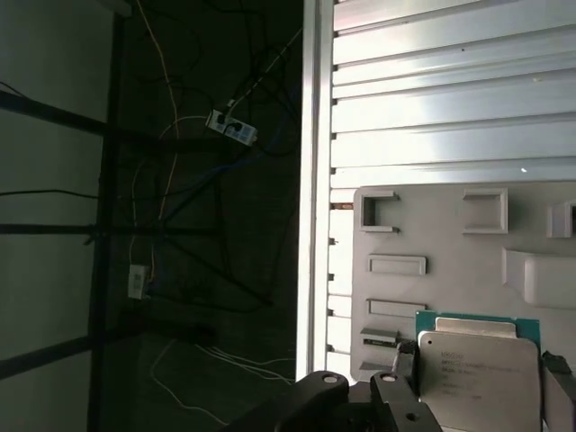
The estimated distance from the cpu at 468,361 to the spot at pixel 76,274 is 1.59 m.
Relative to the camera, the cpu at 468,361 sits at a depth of 0.13 m.
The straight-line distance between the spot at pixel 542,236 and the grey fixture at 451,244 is 0.07 m.
